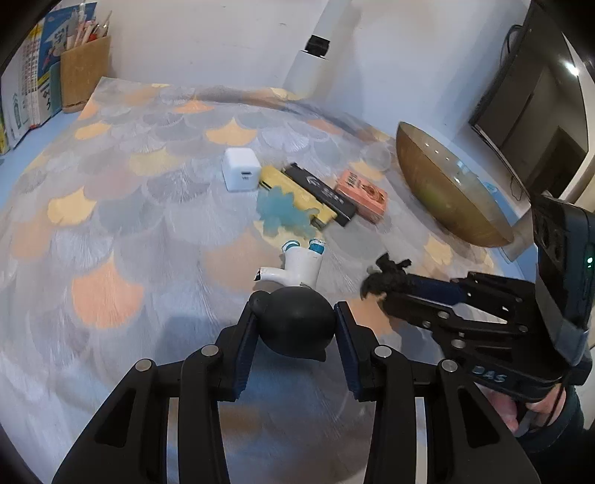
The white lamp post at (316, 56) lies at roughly 24.2 centimeters from the camera.
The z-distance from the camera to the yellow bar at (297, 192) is 19.3 centimeters.
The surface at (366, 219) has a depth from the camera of 22.6 centimeters.
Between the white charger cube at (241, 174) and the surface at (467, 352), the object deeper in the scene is the white charger cube at (241, 174).
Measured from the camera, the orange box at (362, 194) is 21.6 centimeters away.
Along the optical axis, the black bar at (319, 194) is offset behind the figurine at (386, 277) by 4.5 centimeters.
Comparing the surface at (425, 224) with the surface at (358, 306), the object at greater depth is the surface at (425, 224).
